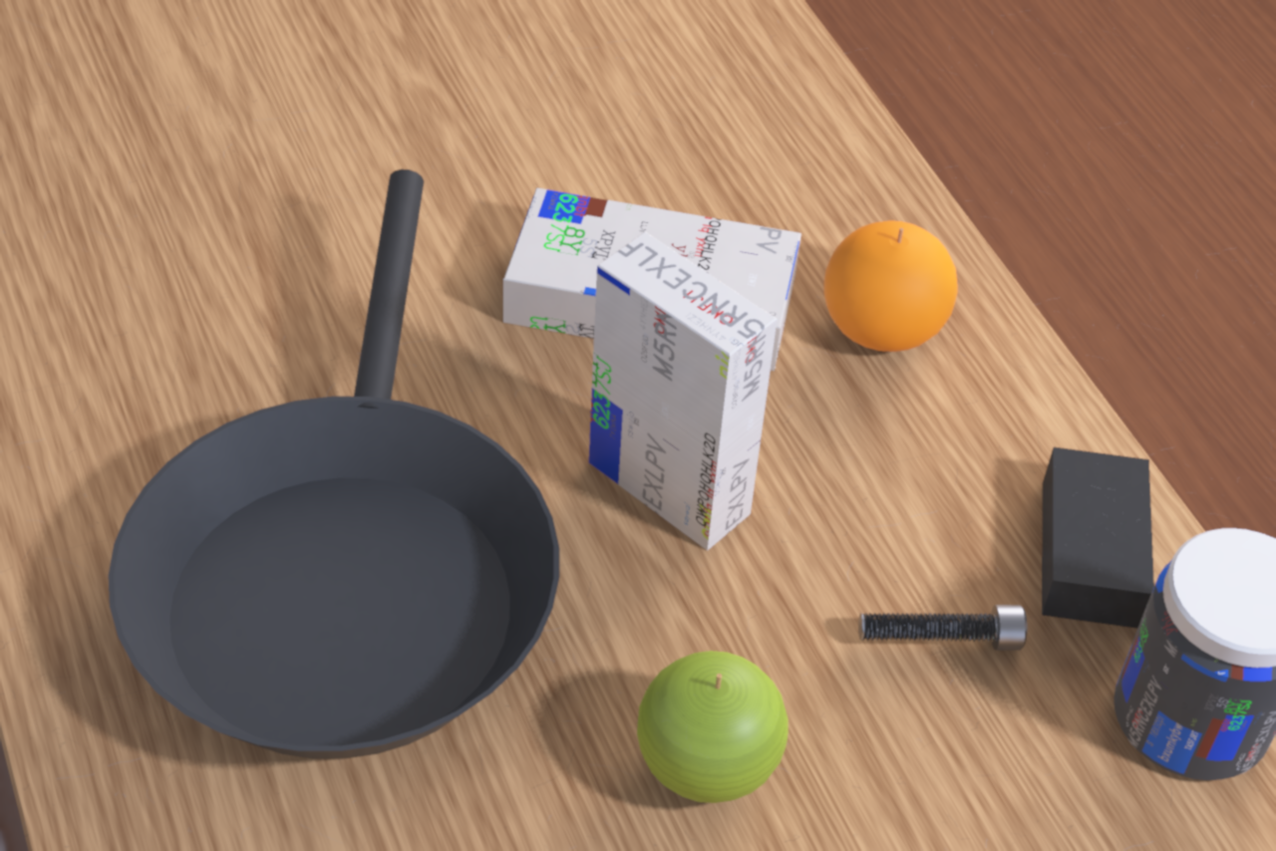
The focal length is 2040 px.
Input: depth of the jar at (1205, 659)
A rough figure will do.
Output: approx. 101 centimeters
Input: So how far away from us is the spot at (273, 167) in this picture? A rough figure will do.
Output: approx. 137 centimeters
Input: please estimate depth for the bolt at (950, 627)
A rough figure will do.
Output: approx. 112 centimeters
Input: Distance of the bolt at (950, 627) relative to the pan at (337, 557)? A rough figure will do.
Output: approx. 34 centimeters
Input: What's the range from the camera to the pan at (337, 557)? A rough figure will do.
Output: approx. 115 centimeters
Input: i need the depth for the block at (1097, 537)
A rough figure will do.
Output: approx. 115 centimeters
